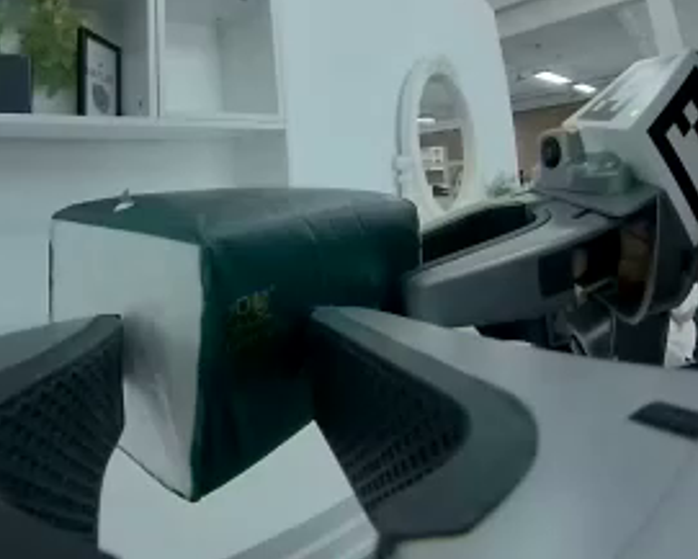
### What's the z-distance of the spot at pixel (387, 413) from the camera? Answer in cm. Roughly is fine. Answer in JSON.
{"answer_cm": 8}

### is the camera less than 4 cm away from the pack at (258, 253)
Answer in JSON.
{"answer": false}

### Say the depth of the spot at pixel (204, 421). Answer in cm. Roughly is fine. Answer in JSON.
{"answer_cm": 9}

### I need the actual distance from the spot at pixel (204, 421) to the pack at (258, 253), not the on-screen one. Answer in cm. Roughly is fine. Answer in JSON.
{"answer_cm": 4}

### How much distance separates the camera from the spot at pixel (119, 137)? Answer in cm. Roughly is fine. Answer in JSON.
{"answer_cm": 68}

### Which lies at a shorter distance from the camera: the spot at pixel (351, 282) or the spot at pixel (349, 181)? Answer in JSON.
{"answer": "spot at pixel (351, 282)"}

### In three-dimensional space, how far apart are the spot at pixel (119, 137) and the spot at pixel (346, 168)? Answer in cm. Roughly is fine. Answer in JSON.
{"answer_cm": 76}

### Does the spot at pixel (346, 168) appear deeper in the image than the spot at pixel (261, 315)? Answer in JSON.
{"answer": true}

